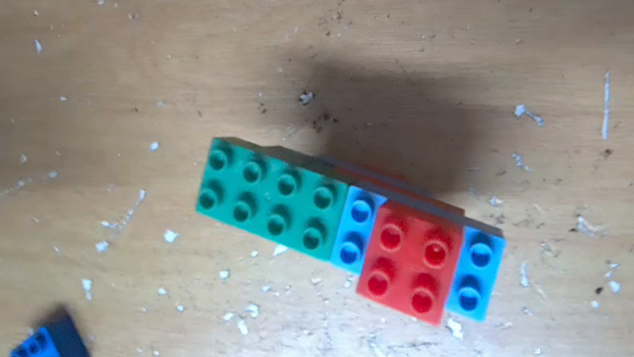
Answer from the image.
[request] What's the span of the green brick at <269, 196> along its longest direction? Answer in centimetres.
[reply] 6.0
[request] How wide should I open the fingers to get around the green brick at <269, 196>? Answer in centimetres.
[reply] 3.4
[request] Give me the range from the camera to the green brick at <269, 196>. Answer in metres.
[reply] 0.200
